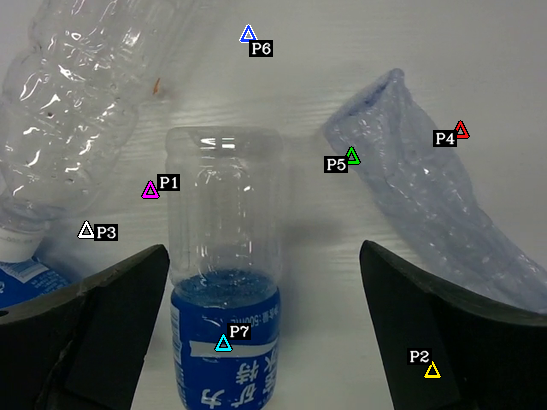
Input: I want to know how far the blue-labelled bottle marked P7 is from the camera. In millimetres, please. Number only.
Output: 178
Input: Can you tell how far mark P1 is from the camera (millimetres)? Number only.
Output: 229
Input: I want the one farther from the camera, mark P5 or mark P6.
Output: mark P6
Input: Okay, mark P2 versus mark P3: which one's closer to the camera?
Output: mark P2
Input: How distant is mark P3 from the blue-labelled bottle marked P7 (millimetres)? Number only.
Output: 131
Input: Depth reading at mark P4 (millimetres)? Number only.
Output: 219
